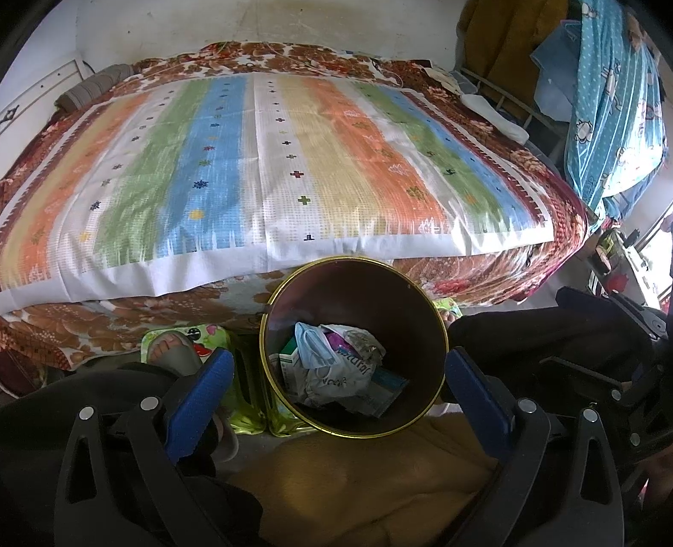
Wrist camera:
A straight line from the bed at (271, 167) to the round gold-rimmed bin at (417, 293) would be 29 cm long.
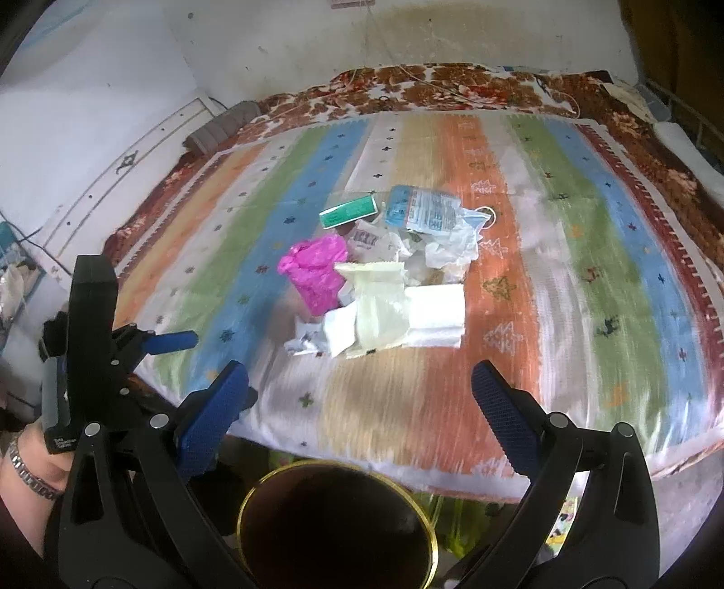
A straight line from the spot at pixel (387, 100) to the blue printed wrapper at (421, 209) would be 73 cm long.
